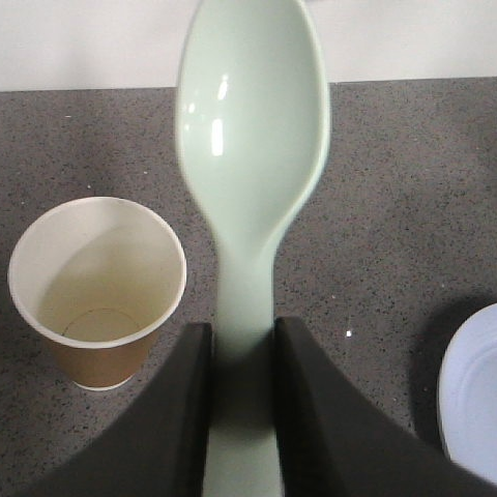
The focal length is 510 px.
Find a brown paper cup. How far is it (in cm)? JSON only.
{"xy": [98, 293], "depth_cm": 35.3}
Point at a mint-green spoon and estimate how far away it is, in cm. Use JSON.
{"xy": [252, 136], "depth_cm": 11.9}
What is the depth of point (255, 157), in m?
0.118
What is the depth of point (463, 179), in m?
0.545
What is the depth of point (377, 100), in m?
0.584
